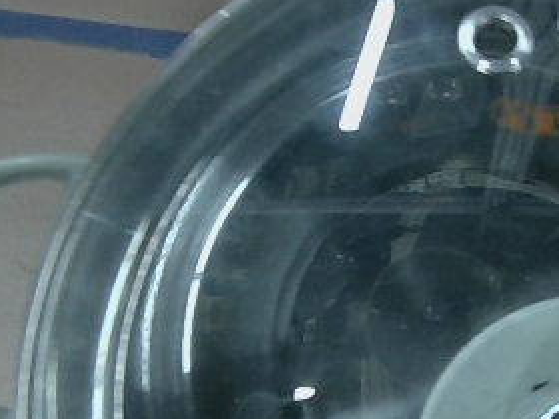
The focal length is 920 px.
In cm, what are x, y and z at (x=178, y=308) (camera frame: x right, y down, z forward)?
(-2.6, 2.6, 25.1)

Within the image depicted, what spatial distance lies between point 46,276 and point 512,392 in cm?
11.1

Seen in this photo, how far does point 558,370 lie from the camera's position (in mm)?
183

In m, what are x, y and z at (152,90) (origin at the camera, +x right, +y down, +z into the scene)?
(-0.029, -0.028, 0.227)

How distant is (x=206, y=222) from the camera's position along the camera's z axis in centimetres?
24.7

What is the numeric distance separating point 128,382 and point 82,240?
1.45 inches

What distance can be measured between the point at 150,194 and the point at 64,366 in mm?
45

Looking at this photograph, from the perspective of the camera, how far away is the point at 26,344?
222 mm

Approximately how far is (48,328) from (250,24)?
0.09m

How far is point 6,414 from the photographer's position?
231 millimetres

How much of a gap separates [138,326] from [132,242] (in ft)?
0.07

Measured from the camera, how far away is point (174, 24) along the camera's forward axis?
0.35 meters

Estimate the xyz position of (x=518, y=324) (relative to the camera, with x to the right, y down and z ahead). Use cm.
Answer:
(5.0, 2.4, 18.8)

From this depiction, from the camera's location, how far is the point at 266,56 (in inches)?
9.20

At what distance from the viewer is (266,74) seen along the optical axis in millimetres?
236

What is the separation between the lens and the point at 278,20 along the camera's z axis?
0.754 feet

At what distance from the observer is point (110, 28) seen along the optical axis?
34.9 centimetres
